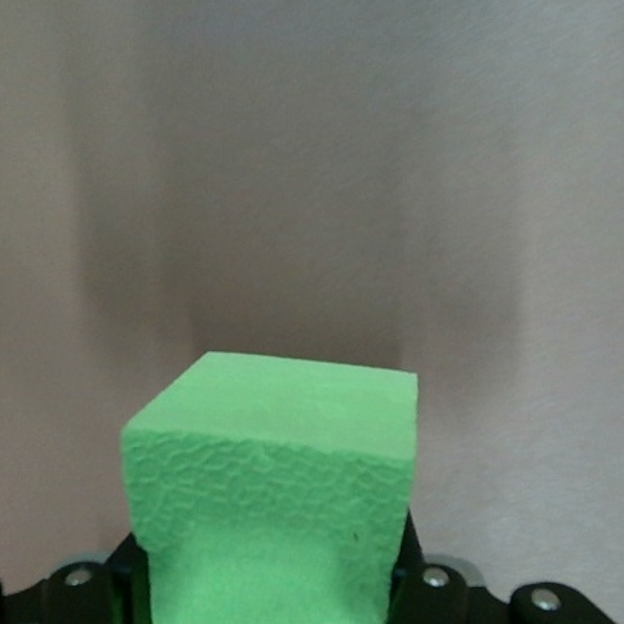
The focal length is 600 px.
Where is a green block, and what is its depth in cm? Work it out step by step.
Position in the image: (268, 466)
Edge pixels: (131, 516), (404, 516)
Size in the image = 404 - 131 = 273 px
Real size ≈ 5.5 cm
Distance from the camera = focal length * real size / size in the image = 600 * 5.5 / 273 = 12.1 cm
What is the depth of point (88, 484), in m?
0.22
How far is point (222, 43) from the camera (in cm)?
19.5
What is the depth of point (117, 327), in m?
0.21
